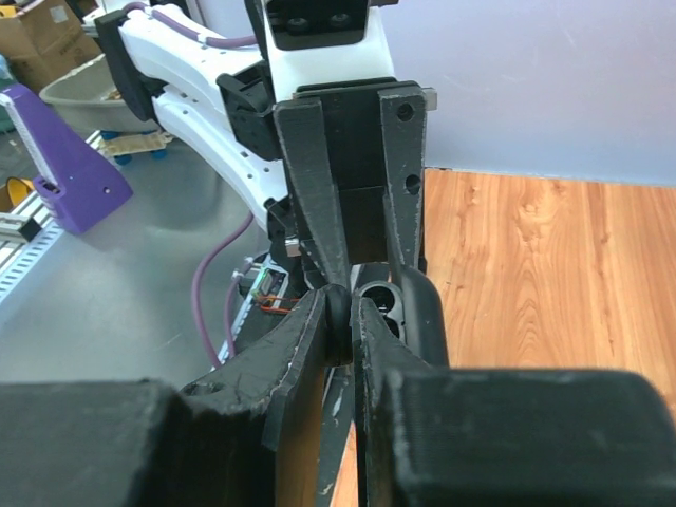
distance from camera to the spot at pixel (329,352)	138 mm
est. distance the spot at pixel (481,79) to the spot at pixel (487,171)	163 mm
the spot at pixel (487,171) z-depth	738 mm
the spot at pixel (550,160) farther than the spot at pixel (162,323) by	125 mm
